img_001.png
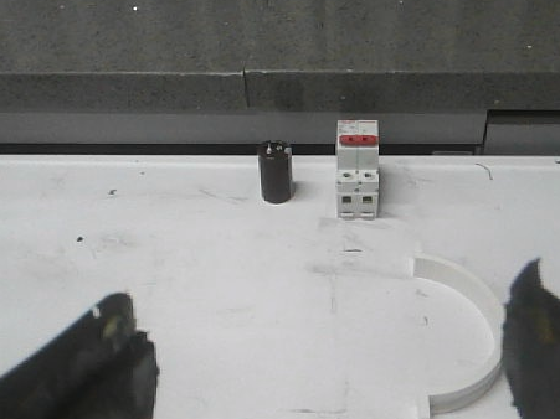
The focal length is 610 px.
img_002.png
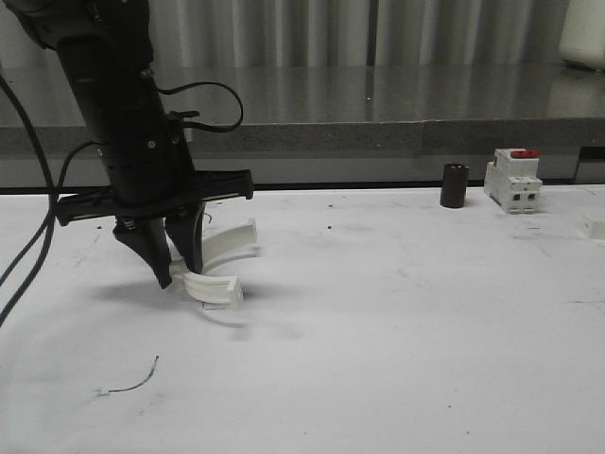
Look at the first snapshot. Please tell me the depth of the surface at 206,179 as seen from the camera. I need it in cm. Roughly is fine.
~59cm

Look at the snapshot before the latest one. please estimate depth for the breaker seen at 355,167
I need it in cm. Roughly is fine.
~51cm

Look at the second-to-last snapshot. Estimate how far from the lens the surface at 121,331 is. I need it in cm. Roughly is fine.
~10cm

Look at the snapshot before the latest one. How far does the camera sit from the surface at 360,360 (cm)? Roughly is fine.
~42cm

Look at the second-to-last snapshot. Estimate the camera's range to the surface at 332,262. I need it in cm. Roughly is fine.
~49cm

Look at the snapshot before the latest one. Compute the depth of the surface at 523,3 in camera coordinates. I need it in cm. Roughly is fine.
~63cm

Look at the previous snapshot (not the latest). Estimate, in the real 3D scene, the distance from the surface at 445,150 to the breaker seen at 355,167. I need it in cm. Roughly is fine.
~14cm

